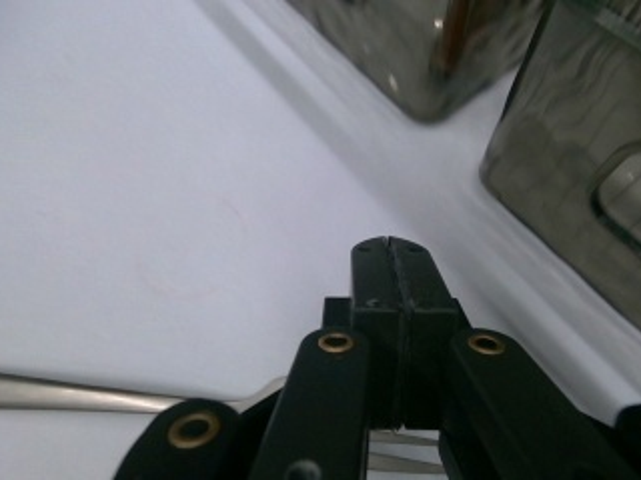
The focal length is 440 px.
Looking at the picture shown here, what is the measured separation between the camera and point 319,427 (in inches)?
2.08

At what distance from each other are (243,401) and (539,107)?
0.11 m

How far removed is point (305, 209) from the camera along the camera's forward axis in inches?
6.08

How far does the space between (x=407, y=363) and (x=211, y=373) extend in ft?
0.27

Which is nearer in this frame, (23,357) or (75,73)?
(23,357)

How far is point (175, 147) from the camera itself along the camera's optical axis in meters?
0.17

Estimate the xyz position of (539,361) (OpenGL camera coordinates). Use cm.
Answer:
(6.6, -3.6, -12.7)

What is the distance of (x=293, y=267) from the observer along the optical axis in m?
0.15

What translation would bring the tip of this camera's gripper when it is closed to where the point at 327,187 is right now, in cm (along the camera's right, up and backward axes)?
(-1.2, 2.6, -4.5)

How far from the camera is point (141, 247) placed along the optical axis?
15.6 cm

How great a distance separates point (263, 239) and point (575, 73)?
0.10m

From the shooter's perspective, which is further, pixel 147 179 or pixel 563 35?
pixel 147 179

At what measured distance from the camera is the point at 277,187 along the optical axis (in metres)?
0.16

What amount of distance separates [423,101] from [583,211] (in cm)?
6.5

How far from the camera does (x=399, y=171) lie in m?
0.16

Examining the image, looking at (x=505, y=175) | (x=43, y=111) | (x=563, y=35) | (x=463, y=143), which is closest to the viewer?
(x=563, y=35)

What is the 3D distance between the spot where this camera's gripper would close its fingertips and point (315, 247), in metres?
0.04

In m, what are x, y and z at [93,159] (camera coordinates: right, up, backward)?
(-0.088, 0.032, -0.173)

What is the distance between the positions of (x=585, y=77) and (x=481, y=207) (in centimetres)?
6.1

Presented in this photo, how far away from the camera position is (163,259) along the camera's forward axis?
0.504 ft

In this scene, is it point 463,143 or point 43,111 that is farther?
point 43,111

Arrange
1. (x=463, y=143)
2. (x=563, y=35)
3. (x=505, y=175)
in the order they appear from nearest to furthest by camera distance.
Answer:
(x=563, y=35), (x=505, y=175), (x=463, y=143)

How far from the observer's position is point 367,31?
15.0 cm

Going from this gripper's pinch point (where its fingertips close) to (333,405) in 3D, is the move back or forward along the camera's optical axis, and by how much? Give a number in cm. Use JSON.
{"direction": "back", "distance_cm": 5.5}

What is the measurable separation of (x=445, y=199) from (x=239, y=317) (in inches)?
3.17

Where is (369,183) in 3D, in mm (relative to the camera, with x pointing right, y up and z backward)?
(18, 20, -155)

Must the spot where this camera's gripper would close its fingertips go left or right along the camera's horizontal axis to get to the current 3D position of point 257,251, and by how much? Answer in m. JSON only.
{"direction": "left", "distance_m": 0.036}
